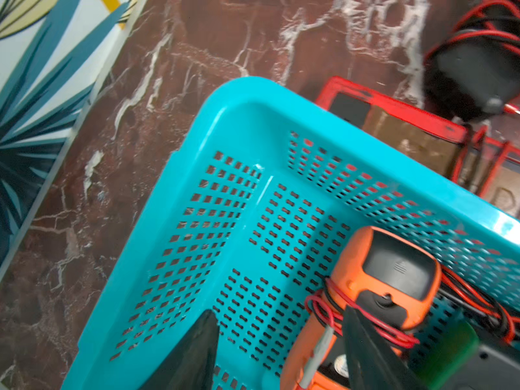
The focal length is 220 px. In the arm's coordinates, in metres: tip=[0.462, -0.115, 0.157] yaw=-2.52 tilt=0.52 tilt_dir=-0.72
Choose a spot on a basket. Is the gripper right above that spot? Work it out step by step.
Basket: pixel (275, 179)
Going straight down, the gripper lands at: (296, 251)
Error right in the picture ≈ -0.022 m
Error up in the picture ≈ 0.070 m
Picture right, in the arm's axes = (cos(yaw), sin(yaw)) = (cos(-2.52), sin(-2.52)) = (-0.813, -0.582)
Picture up, in the arm's axes = (-sin(yaw), cos(yaw)) = (0.582, -0.813)
Move = error right × picture right + error up × picture up = -0.022 × (-0.813, -0.582) + 0.070 × (0.582, -0.813) = (0.059, -0.044) m
Target = tip + move = (0.462, -0.115) + (0.059, -0.044) = (0.521, -0.159) m
Distance to move = √(0.059² + (-0.044)²) = 0.074 m
Lined up (within 0.02 m)? 0.074 ≥ 0.02, so no
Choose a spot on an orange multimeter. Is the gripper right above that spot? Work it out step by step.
Orange multimeter: pixel (385, 278)
Going straight down, the gripper lands at: (296, 251)
Error right in the picture ≈ 0.073 m
Error up in the picture ≈ -0.009 m
Picture right, in the arm's axes = (cos(yaw), sin(yaw)) = (cos(-2.52), sin(-2.52)) = (-0.813, -0.582)
Picture up, in the arm's axes = (-sin(yaw), cos(yaw)) = (0.582, -0.813)
Move = error right × picture right + error up × picture up = 0.073 × (-0.813, -0.582) + (-0.009) × (0.582, -0.813) = (-0.065, -0.035) m
Target = tip + move = (0.462, -0.115) + (-0.065, -0.035) = (0.397, -0.150) m
Distance to move = √((-0.065)² + (-0.035)²) = 0.074 m
Lined up (within 0.02 m)? 0.074 ≥ 0.02, so no
